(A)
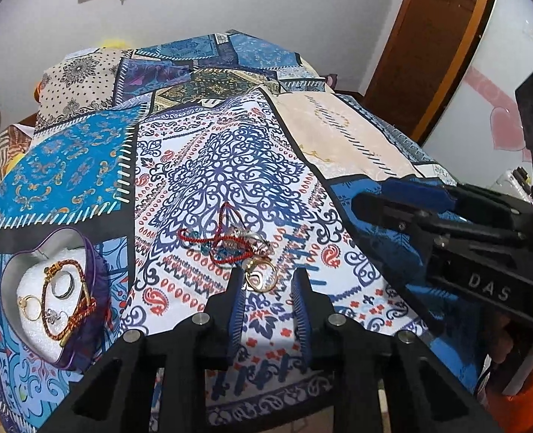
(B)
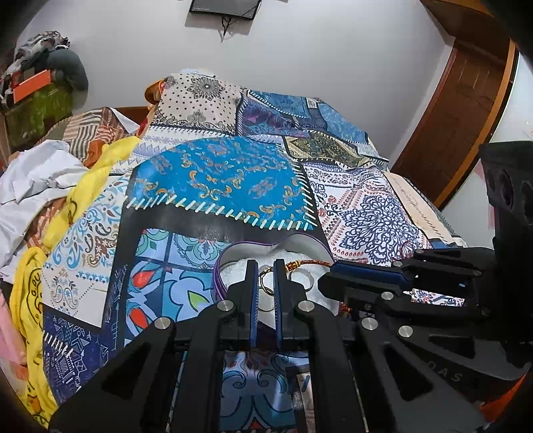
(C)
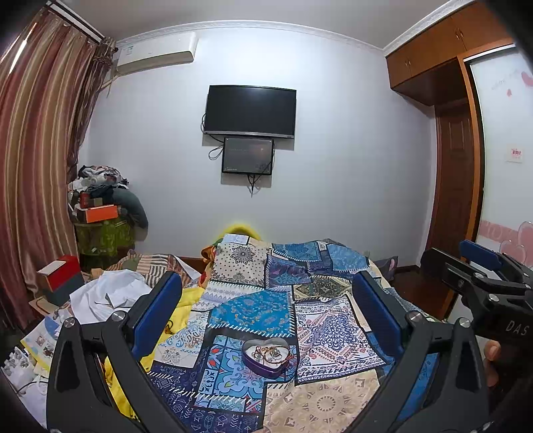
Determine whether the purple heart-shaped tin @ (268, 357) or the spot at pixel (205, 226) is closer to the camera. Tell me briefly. The purple heart-shaped tin @ (268, 357).
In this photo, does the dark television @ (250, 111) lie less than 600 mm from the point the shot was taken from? No
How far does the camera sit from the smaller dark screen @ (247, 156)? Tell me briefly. 1546 mm, roughly.
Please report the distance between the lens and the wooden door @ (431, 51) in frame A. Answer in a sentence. That's 1029 mm.
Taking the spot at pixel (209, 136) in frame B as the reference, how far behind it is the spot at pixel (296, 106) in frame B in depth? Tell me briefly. Something like 279 mm.
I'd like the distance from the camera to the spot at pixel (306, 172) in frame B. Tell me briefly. Depth: 301 mm.
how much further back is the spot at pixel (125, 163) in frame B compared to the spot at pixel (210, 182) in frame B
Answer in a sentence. My estimate is 66 mm.
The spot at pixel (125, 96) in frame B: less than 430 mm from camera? No
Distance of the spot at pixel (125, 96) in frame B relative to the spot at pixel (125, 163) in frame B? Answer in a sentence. It comes to 1240 mm.
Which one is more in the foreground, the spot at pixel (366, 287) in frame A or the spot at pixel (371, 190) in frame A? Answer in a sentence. I'd say the spot at pixel (366, 287) in frame A.
